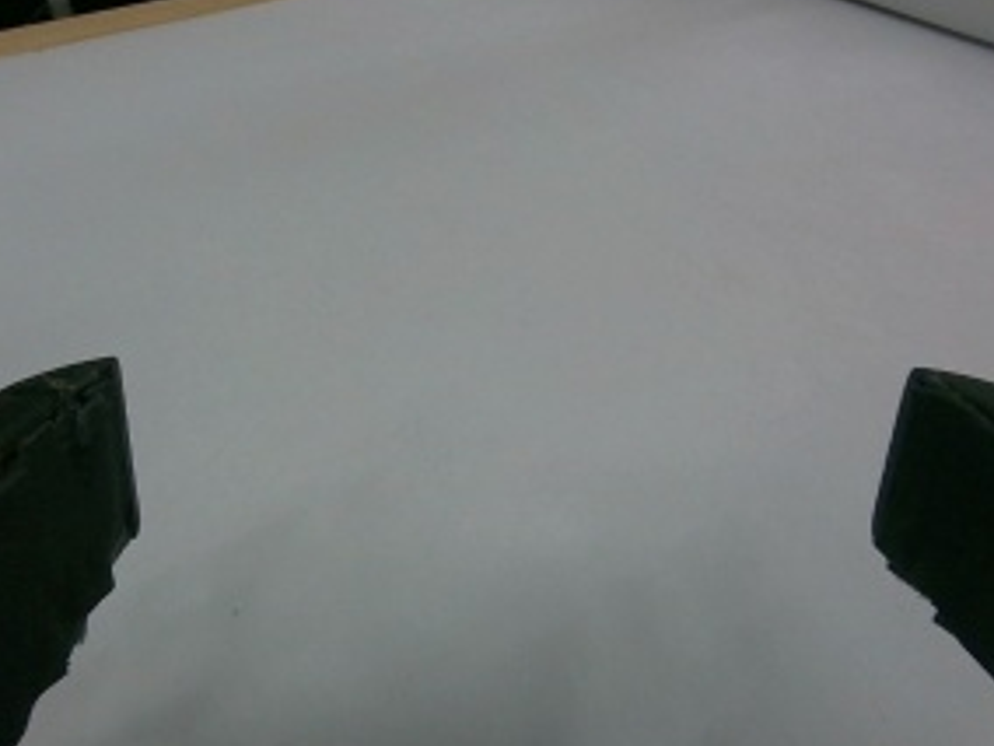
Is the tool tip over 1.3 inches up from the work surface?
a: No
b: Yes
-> b
